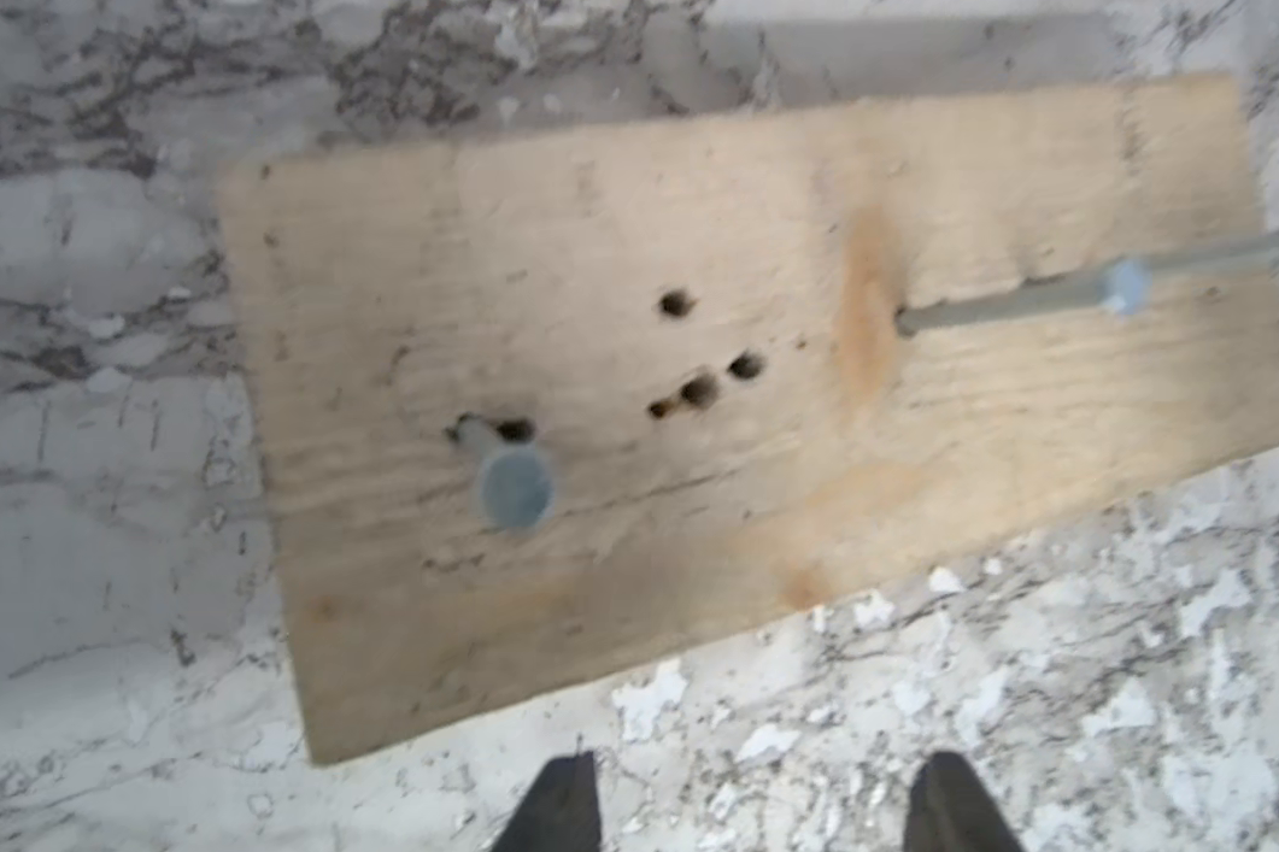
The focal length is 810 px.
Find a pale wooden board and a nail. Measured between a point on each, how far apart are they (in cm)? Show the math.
Pale wooden board: pixel (443, 276), depth ≈ 12.0 cm
Nail: pixel (515, 487), depth ≈ 12.1 cm
Difference in the image plane ≈ 3.1 cm
Depth difference = 12.1 − 12.0 = 0.1 cm
Distance = √(difference in the image plane² + depth difference²) = √(3.1² + 0.1²) = 3.1 cm
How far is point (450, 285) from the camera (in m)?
0.12
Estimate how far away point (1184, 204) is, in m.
0.17
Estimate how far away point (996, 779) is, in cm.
19.4
